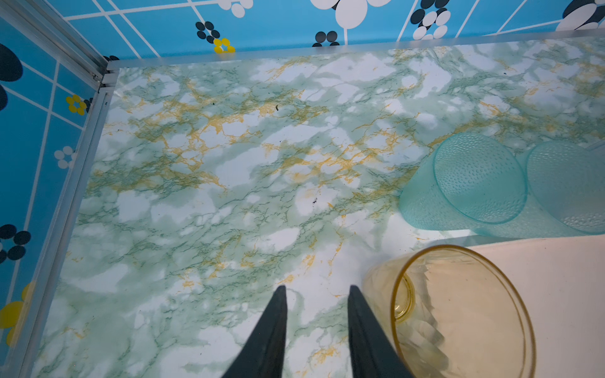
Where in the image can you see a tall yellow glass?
[458, 314]

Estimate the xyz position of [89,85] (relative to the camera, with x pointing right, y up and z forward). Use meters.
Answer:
(-0.420, 0.156, 0.393)

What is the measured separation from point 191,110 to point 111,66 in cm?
20.4

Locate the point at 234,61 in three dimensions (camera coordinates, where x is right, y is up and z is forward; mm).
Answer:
(-142, 188, 373)

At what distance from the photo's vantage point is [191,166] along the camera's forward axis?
30.7cm

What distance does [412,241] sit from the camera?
276mm

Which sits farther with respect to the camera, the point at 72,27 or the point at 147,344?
the point at 72,27

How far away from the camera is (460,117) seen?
0.34 m

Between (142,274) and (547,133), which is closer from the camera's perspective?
(142,274)

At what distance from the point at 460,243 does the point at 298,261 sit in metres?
0.21

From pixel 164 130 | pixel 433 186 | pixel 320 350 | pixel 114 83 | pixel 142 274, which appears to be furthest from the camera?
pixel 114 83

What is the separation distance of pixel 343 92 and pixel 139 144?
1.066ft

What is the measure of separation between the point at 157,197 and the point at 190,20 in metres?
0.28

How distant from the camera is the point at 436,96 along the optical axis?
352mm

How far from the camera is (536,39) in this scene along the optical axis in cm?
39.8

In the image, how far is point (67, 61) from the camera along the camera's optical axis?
357 mm

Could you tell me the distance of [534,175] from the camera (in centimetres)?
19.4

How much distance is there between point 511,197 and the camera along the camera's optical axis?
0.624ft
